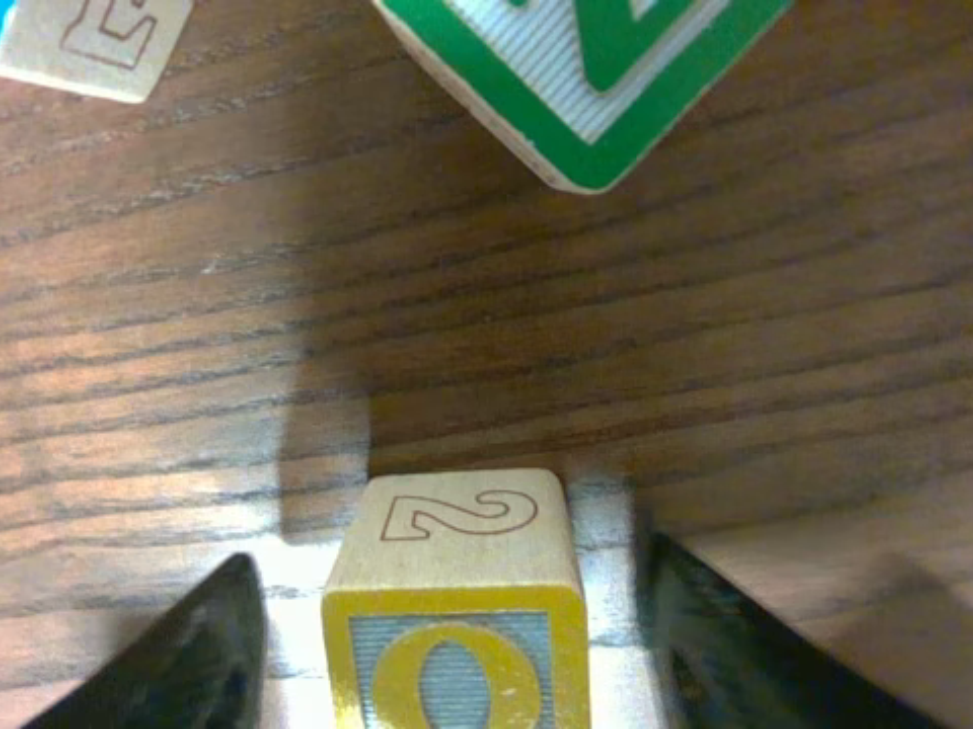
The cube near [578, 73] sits seven centimetres from the gripper's fingertips.
